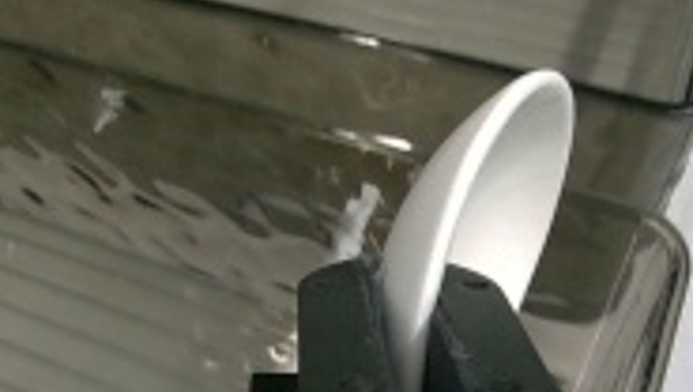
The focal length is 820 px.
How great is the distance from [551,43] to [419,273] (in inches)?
7.55

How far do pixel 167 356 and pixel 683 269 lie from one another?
0.436 ft

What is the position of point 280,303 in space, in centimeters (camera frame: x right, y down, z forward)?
(-1.8, 2.9, 21.8)

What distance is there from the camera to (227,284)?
8.79 inches

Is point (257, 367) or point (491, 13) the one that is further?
point (491, 13)

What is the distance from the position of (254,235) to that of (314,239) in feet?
0.059

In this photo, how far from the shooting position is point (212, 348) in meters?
0.212

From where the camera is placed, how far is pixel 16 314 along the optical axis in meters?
0.221

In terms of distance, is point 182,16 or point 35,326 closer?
point 182,16

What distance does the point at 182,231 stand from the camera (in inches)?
8.46

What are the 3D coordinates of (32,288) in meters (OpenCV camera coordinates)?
(-0.089, 0.026, 0.227)

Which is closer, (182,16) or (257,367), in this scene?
(182,16)

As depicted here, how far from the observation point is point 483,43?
0.276m

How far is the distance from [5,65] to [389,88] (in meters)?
0.088

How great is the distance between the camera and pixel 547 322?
8.26 inches

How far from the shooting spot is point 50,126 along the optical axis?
0.198 metres

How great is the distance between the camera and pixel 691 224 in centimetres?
22.7
